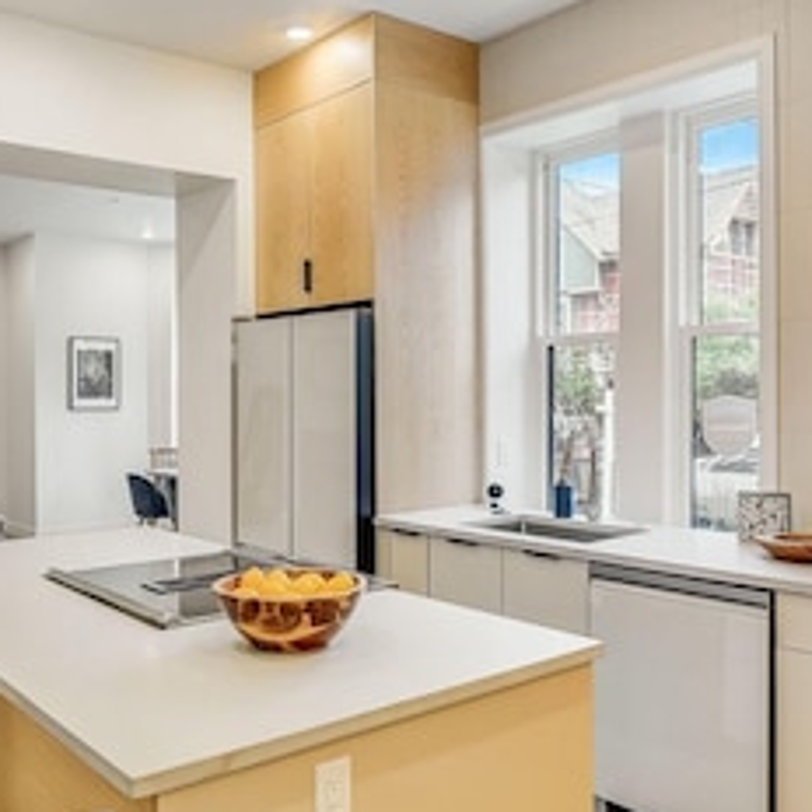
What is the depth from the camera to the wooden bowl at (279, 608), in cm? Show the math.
Edges: (215, 592), (362, 592)
Physical span across the view ≈ 28.4 cm
Span in the image = 362 − 215 = 147 px
Focal length ≈ 980 px
Distance = focal length × physical span / span in the image = 980 × 28.4 / 147 = 189.3 cm
